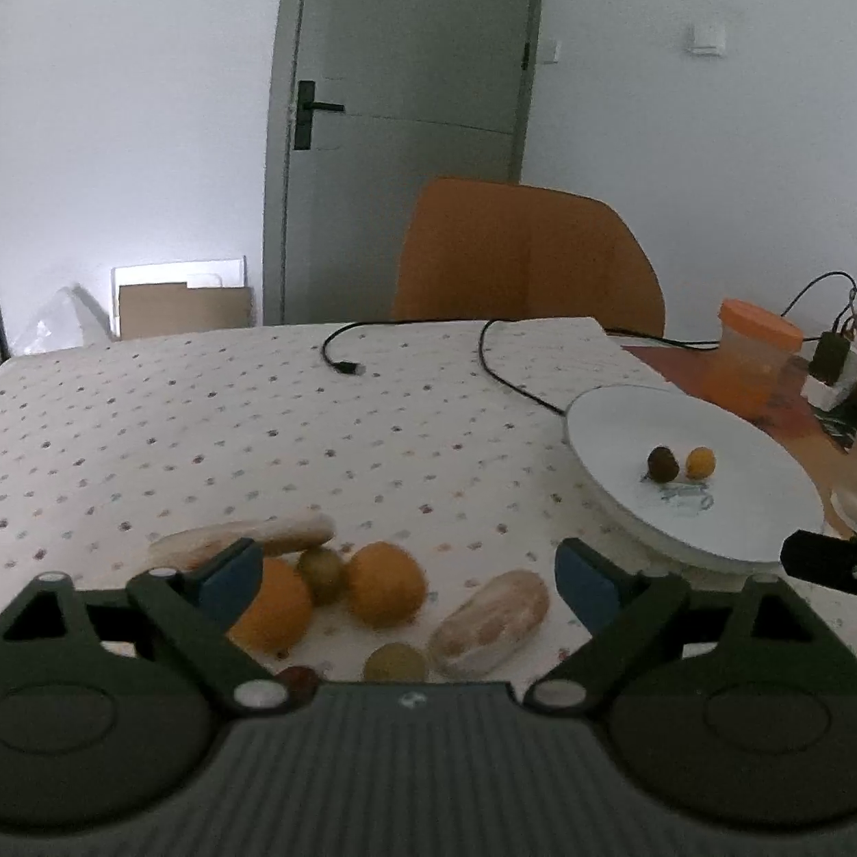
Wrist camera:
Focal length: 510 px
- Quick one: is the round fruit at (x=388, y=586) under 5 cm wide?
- Yes
